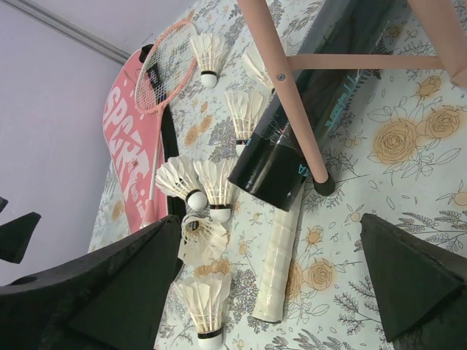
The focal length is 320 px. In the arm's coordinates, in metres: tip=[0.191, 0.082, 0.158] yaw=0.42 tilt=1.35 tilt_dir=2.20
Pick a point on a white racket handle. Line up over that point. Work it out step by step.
White racket handle: at (267, 312)
Going straight down, the gripper lands at: (404, 257)
Offset right in the image ≈ -0.127 m
Offset up in the image ≈ -0.041 m
Image right, in the arm's axes = (cos(yaw), sin(yaw)) = (cos(0.42), sin(0.42)) = (0.913, 0.408)
Image up, in the arm's axes = (-sin(yaw), cos(yaw)) = (-0.408, 0.913)
Move = offset right × image right + offset up × image up = -0.127 × (0.913, 0.408) + (-0.041) × (-0.408, 0.913) = (-0.099, -0.089) m
Goal = tip + move = (0.191, 0.082) + (-0.099, -0.089) = (0.092, -0.007) m
Length of the move = √((-0.099)² + (-0.089)²) = 0.133 m
Lined up before the move (within 0.02 m)? 0.133 ≥ 0.02, so no
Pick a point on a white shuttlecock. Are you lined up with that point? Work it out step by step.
White shuttlecock: at (209, 45)
Going straight down, the gripper lands at: (404, 257)
Offset right in the image ≈ -0.243 m
Offset up in the image ≈ 0.359 m
Image right, in the arm's axes = (cos(yaw), sin(yaw)) = (cos(0.42), sin(0.42)) = (0.913, 0.408)
Image up, in the arm's axes = (-sin(yaw), cos(yaw)) = (-0.408, 0.913)
Move = offset right × image right + offset up × image up = -0.243 × (0.913, 0.408) + 0.359 × (-0.408, 0.913) = (-0.368, 0.229) m
Goal = tip + move = (0.191, 0.082) + (-0.368, 0.229) = (-0.177, 0.311) m
Length of the move = √((-0.368)² + 0.229²) = 0.433 m
Lined up (within 0.02 m)? 0.433 ≥ 0.02, so no
